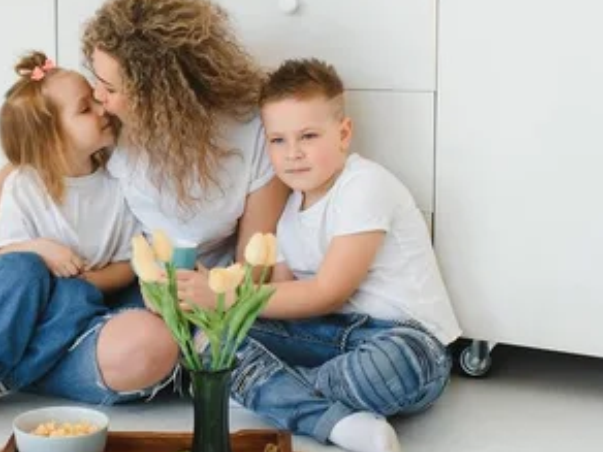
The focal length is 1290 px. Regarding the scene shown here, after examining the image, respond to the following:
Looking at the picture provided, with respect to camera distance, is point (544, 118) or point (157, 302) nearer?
point (157, 302)

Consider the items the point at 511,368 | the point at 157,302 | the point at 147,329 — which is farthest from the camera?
the point at 511,368

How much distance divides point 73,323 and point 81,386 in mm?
112

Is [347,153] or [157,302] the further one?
[347,153]

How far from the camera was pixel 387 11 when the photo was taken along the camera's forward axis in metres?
2.28

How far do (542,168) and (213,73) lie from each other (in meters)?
0.57

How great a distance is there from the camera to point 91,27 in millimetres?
2159

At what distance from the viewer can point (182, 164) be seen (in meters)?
2.14

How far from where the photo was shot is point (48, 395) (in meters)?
2.18

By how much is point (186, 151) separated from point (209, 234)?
0.54 feet

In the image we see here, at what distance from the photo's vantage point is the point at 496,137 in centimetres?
222

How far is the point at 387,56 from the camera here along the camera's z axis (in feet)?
7.51

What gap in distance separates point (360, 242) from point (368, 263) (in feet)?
0.13

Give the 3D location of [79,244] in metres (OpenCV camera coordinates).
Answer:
(-0.38, 0.03, 2.21)

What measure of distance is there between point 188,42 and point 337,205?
36 cm

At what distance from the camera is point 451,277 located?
229cm

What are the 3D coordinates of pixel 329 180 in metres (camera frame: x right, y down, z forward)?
(0.05, -0.08, 2.15)

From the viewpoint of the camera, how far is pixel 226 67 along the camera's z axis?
85.4 inches

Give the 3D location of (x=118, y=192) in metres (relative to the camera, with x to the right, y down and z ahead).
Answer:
(-0.32, -0.06, 2.24)

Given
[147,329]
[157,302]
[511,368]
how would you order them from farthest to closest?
[511,368] > [147,329] > [157,302]

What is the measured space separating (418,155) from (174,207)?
0.44m

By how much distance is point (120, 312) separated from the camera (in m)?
2.08

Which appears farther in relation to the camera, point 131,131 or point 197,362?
point 131,131
